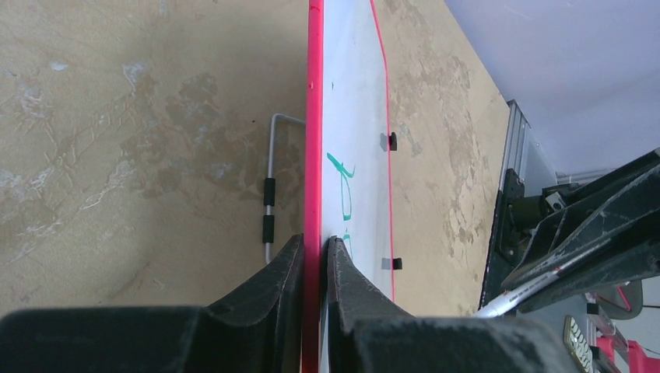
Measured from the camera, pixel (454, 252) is 52.3 centimeters away.
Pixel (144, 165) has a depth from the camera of 25.5 centimeters.
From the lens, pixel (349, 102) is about 20.7 centimeters away.
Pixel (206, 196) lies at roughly 28.3 centimeters from the camera.
